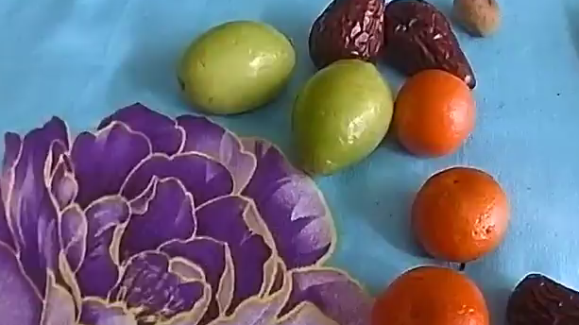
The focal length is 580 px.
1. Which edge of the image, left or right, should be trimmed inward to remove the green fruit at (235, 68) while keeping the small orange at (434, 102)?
left
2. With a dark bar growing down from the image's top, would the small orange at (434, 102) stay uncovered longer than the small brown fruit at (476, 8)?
yes
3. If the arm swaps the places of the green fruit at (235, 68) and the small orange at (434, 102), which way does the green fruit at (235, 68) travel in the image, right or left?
right
